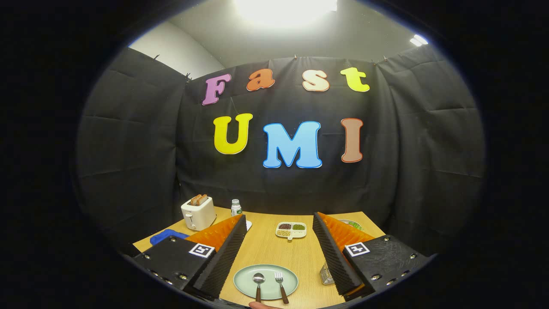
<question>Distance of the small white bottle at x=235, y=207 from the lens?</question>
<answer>679mm</answer>
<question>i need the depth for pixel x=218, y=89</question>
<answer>1025mm</answer>
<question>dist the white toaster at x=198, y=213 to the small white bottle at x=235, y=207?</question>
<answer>210mm</answer>
